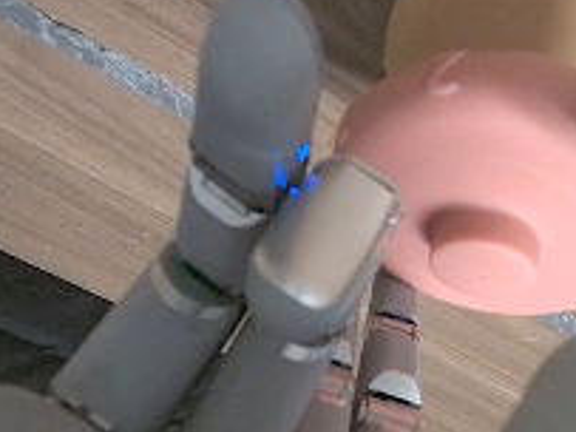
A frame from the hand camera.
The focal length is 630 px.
From where the camera stands, is the spot at pixel (421,160) or the spot at pixel (211,234) closer?
=> The spot at pixel (211,234)
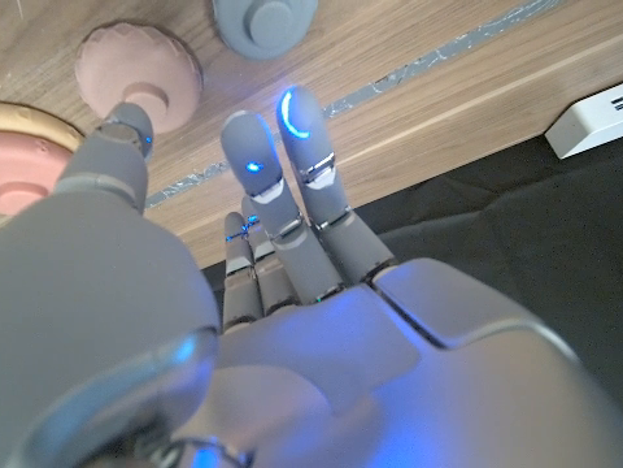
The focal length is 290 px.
From where the camera stands, is the spot at pixel (535,251) or the spot at pixel (160,212) closer?
=> The spot at pixel (160,212)
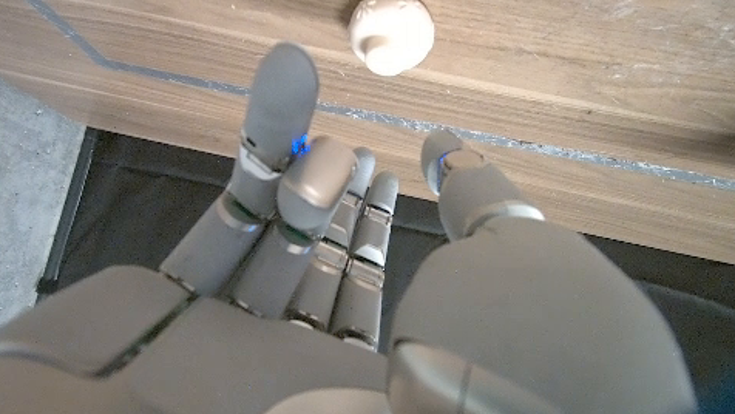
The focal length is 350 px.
From where the camera stands, is the spot at pixel (382,42) or the spot at pixel (50,164) closer?
=> The spot at pixel (382,42)
